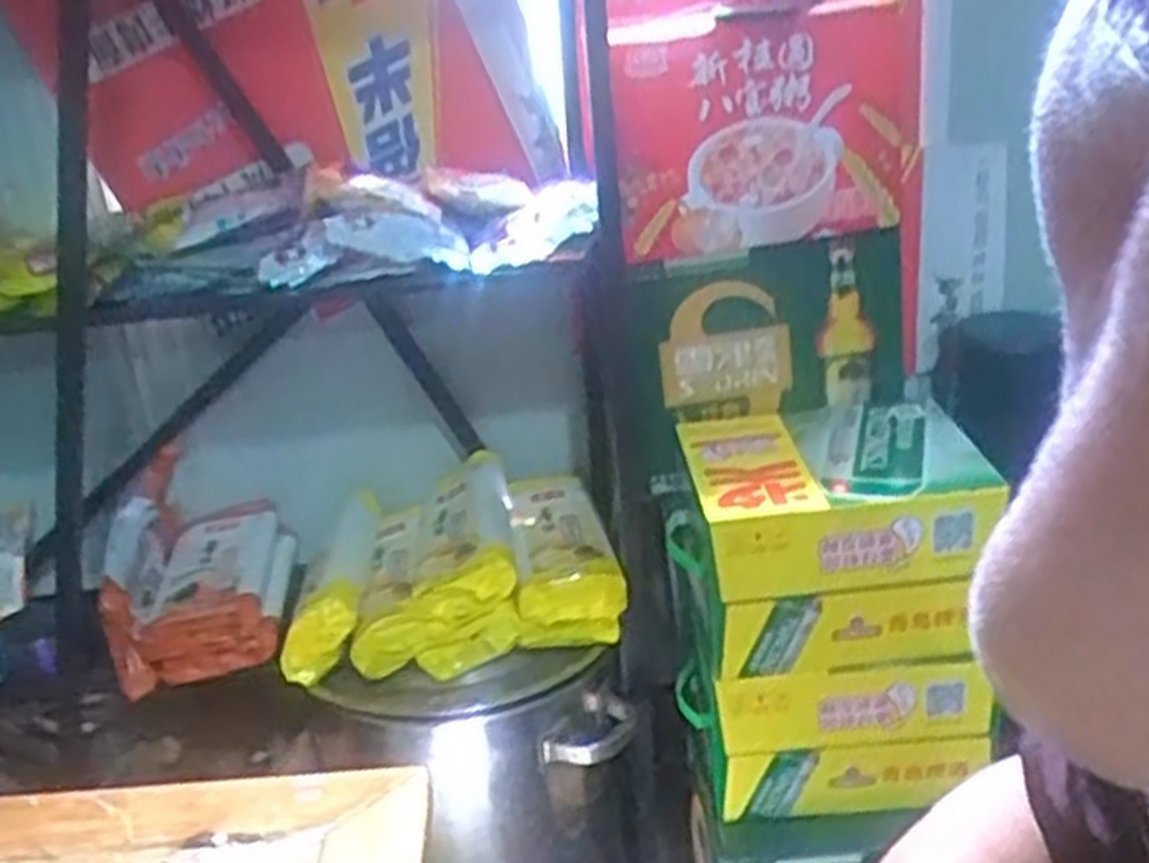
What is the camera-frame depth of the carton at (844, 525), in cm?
113.7
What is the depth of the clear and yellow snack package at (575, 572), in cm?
134.0
